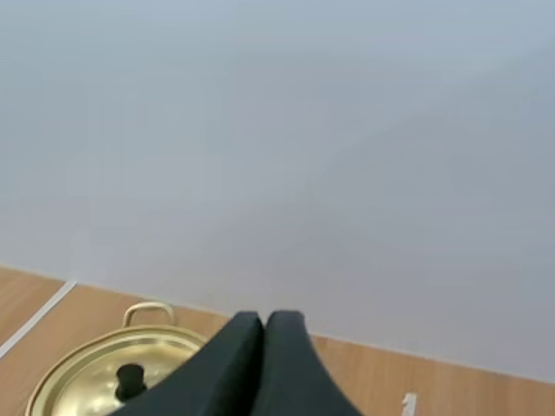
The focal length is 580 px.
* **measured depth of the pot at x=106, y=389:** 50.9 cm.
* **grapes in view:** NO.
